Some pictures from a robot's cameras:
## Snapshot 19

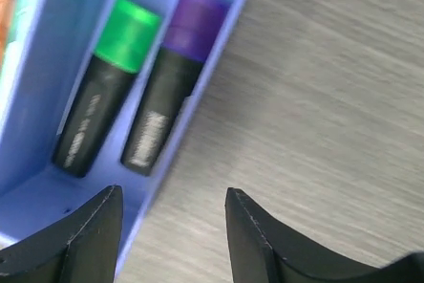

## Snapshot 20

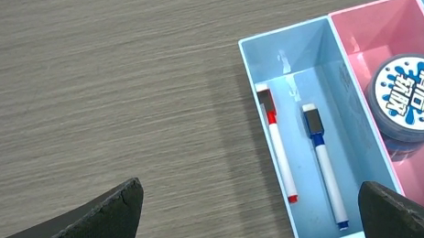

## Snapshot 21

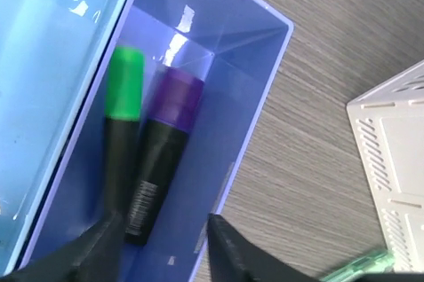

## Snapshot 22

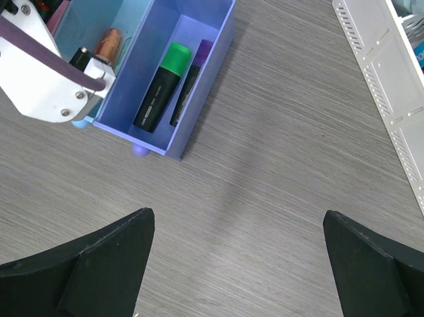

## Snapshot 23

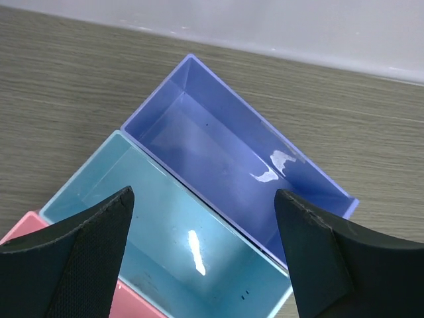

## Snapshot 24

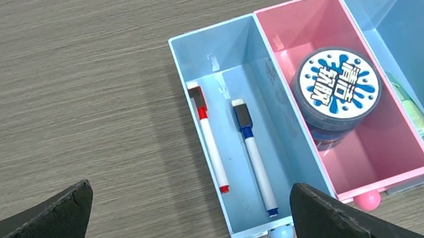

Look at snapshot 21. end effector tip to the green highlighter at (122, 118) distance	65 mm
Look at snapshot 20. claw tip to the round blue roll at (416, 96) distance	163 mm
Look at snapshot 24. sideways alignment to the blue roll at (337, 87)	105 mm right
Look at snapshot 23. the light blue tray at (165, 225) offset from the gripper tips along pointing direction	29 mm
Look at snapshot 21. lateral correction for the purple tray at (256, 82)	45 mm right
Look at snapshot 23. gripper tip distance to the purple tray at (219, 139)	116 mm
